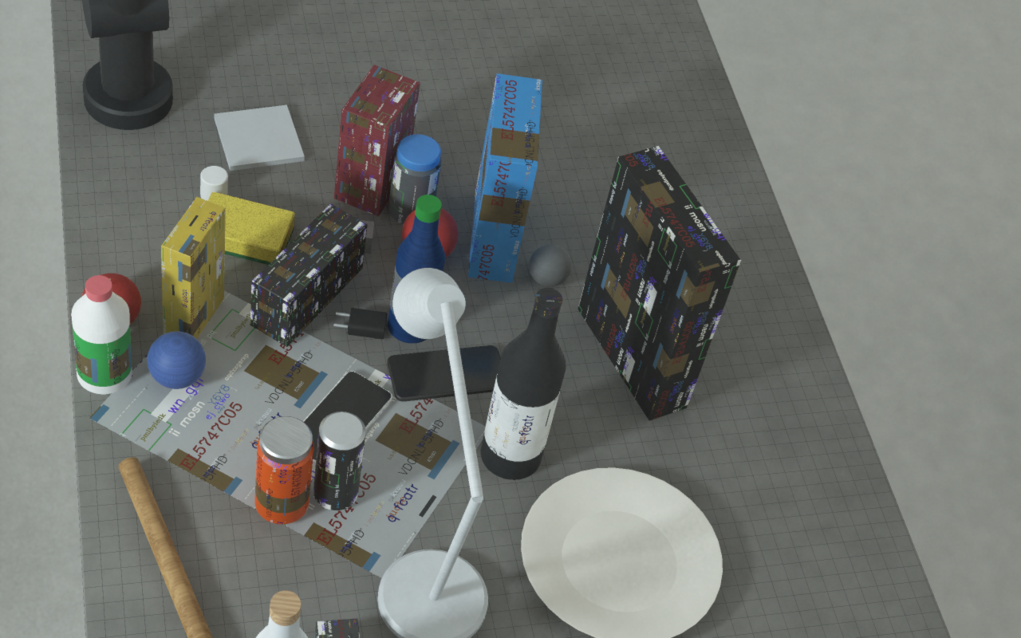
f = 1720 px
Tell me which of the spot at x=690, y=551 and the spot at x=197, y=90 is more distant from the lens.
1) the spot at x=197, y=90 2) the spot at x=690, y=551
1) the spot at x=197, y=90

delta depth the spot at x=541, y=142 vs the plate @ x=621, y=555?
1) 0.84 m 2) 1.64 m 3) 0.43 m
3) 0.43 m

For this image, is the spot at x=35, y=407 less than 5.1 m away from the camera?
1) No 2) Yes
2) Yes

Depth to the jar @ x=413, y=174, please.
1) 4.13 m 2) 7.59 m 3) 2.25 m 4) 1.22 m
3) 2.25 m

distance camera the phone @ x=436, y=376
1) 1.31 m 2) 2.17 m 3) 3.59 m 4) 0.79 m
2) 2.17 m

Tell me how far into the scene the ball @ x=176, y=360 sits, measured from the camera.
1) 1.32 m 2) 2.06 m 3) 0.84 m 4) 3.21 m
2) 2.06 m

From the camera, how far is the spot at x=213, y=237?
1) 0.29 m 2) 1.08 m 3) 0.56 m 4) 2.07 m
4) 2.07 m

